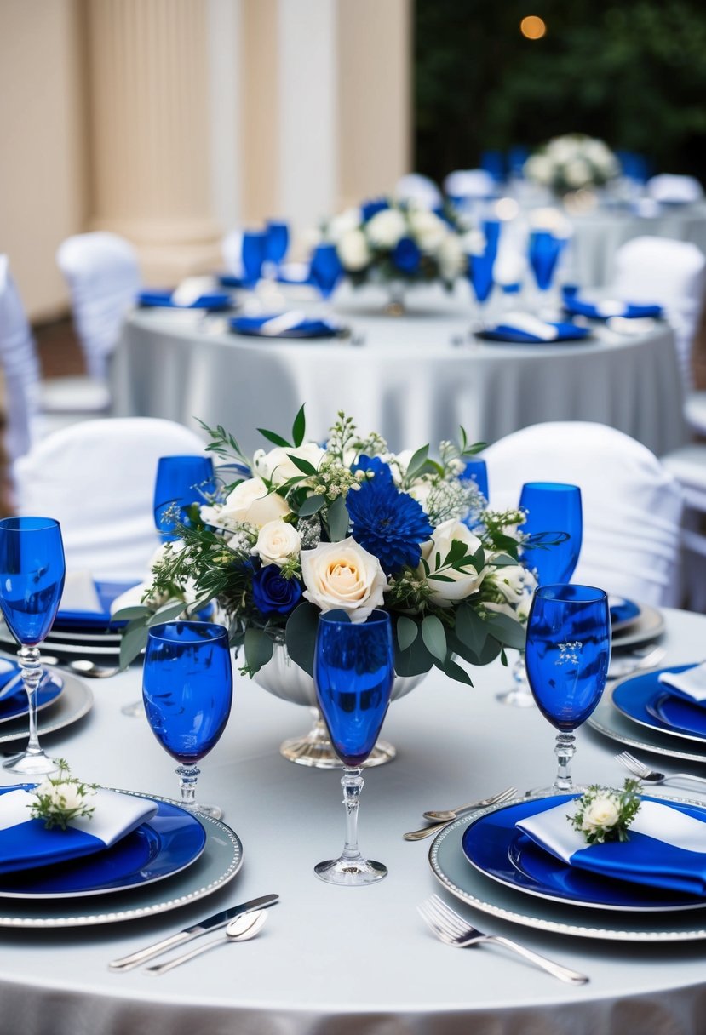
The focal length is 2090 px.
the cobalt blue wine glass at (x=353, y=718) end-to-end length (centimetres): 21
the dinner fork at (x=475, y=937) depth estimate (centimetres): 166
